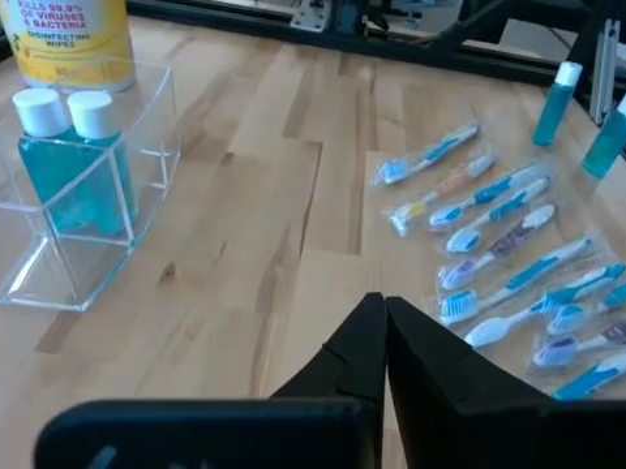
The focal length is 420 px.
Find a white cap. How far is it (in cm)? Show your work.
Position in the image: (37, 102)
Edges: (32, 89), (49, 135)
Apparent size = √((49 − 32)² + (135 − 89)²) = 49 px
Real size ≈ 2.7 cm
Distance from the camera = focal length × real size ÷ apparent size = 420 × 2.7 ÷ 49 = 23.1 cm
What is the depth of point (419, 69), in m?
0.633
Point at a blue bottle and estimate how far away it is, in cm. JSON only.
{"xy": [561, 90], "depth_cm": 46.9}
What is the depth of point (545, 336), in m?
0.274
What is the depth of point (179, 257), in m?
0.290
